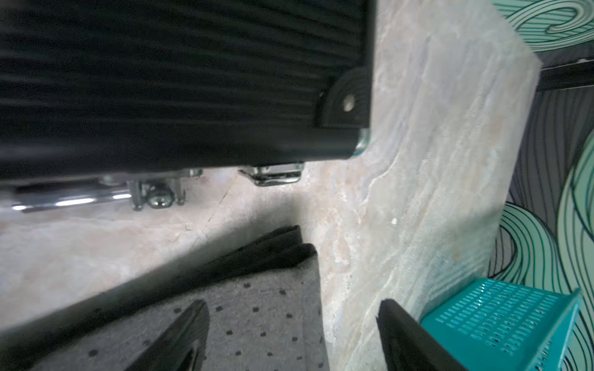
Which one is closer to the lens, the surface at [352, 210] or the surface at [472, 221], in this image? surface at [352, 210]
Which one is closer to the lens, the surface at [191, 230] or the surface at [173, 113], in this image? surface at [173, 113]
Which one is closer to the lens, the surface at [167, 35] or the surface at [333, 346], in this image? surface at [167, 35]
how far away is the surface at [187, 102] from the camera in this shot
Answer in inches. 3
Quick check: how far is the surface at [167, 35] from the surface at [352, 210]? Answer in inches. 7
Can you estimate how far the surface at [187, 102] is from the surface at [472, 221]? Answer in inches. 16
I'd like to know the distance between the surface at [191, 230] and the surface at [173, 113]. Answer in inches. 3
